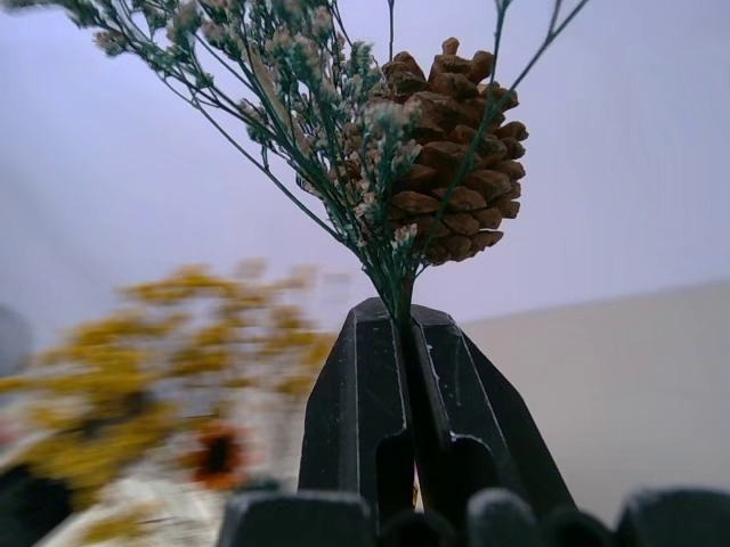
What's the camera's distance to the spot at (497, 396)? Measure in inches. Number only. 2.6
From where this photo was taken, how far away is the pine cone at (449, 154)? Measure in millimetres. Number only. 95
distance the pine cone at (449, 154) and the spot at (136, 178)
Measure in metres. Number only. 0.839
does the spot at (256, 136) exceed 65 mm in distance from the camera yes
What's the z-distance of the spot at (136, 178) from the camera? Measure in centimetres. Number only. 80.6
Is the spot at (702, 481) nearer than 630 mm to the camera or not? yes
